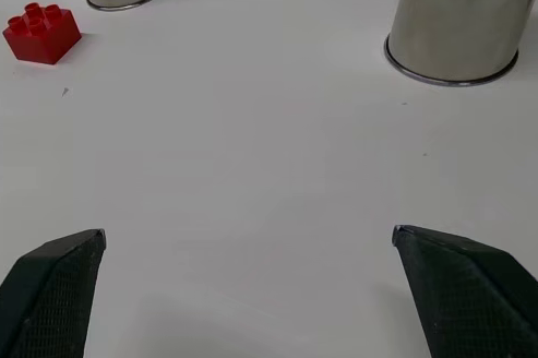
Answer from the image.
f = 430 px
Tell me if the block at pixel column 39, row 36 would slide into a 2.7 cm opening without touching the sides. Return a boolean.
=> false
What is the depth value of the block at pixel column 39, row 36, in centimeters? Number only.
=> 24.0
